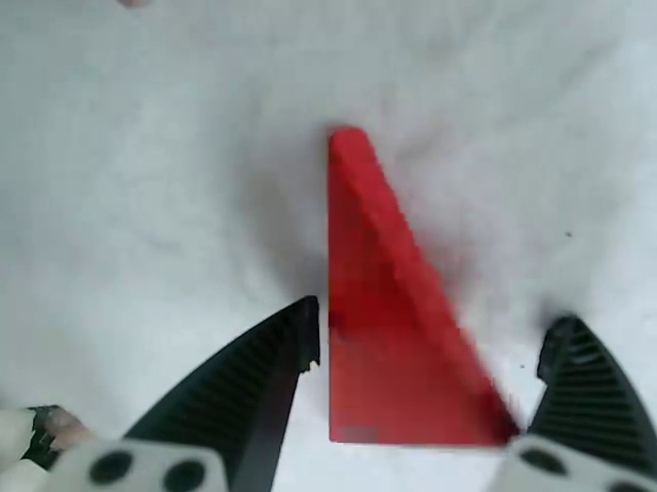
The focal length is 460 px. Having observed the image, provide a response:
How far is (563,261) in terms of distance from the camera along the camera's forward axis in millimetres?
107

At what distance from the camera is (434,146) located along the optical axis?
99mm

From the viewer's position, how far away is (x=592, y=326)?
0.374 feet

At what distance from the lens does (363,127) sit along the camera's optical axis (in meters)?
0.099

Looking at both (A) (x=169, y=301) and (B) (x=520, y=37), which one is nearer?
(B) (x=520, y=37)

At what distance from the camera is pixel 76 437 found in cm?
16.8

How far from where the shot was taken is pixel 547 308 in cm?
11.4

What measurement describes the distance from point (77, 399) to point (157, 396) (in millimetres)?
29

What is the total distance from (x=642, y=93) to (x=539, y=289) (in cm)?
4.7

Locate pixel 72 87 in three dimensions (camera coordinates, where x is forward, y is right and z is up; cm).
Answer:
(10.1, -5.4, 3.3)

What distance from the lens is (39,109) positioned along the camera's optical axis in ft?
0.344

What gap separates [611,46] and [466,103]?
1.03 inches

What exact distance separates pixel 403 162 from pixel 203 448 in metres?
0.068

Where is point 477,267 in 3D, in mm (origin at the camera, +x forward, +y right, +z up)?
(112, 37, -7)

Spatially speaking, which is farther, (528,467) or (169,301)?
(169,301)

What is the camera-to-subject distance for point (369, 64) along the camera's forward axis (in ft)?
0.298

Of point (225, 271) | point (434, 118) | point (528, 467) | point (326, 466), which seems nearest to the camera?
point (528, 467)

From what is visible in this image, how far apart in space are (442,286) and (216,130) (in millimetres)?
65

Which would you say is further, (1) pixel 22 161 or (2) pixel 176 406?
(1) pixel 22 161

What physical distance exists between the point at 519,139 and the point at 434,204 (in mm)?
22

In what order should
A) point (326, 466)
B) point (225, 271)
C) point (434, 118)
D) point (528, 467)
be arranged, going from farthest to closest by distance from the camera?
point (326, 466) > point (225, 271) > point (434, 118) > point (528, 467)

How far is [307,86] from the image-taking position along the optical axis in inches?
3.72

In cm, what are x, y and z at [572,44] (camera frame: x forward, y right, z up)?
(8.5, 4.5, 3.5)
